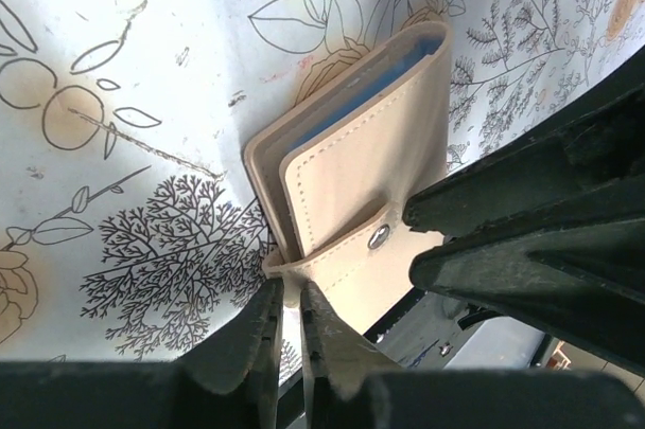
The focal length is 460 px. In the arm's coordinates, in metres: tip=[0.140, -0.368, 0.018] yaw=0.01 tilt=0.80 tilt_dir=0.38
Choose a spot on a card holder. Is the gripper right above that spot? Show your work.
Card holder: pixel (353, 174)
Where the gripper would land: (272, 276)
Gap right in the image ~ 0.020 m
Gap up in the image ~ 0.037 m
Image right, in the arm's axes = (cos(yaw), sin(yaw)) = (cos(0.01), sin(0.01)) = (1.000, 0.010)
Image up, in the arm's axes = (-sin(yaw), cos(yaw)) = (-0.010, 1.000)
Move = gap right * image right + gap up * image up = 0.020 * (1.000, 0.010) + 0.037 * (-0.010, 1.000) = (0.020, 0.037) m
Target = tip + move = (0.140, -0.368) + (0.020, 0.037) = (0.160, -0.331) m
Distance to move = sqrt(0.020**2 + 0.037**2) = 0.042 m
Lined up (within 0.02 m)? 0.042 >= 0.02, so no
